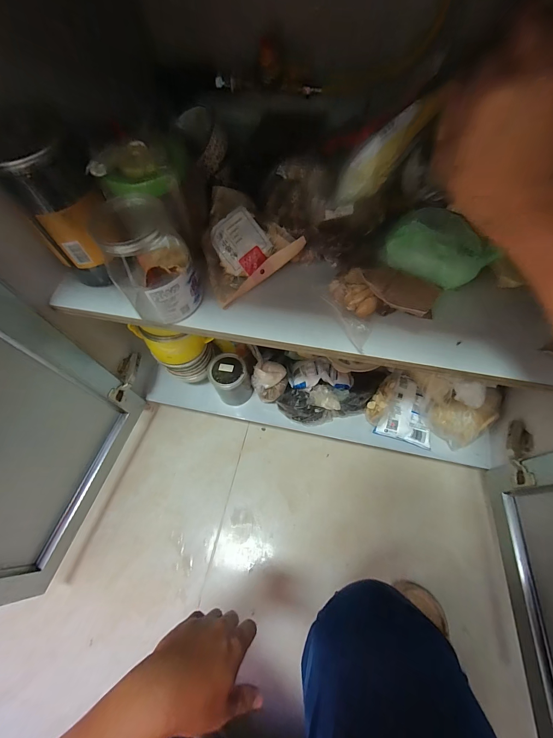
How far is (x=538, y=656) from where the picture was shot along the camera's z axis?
1.556 ft

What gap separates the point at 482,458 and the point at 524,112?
628 mm

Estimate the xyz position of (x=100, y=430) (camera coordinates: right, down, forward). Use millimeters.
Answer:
(-369, 129, 643)

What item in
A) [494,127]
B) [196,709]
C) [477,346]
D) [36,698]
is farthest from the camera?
[36,698]

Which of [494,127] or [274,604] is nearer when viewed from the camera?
[494,127]

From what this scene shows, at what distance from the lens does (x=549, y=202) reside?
22.2cm

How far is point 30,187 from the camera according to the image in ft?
1.133

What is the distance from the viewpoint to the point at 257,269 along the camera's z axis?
427 mm

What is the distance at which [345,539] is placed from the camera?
0.658 meters

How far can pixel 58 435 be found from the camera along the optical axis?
56.8 centimetres

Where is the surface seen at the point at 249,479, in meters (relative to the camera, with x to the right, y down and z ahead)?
(-0.063, 0.261, 0.722)

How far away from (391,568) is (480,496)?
0.257 metres

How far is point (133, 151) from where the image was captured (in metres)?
0.363

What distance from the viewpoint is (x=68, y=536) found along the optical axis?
59.6 cm

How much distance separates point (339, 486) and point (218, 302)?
506 millimetres

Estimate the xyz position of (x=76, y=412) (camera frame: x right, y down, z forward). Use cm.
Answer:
(-38.3, 8.3, 58.4)

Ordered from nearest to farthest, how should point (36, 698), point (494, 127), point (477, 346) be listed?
1. point (494, 127)
2. point (477, 346)
3. point (36, 698)

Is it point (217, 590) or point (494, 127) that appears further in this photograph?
point (217, 590)

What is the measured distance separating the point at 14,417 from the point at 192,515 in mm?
393

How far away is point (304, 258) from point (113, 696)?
520 millimetres

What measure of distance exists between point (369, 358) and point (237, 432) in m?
0.371

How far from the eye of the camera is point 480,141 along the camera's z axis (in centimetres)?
22.4

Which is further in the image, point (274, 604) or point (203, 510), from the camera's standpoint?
point (203, 510)
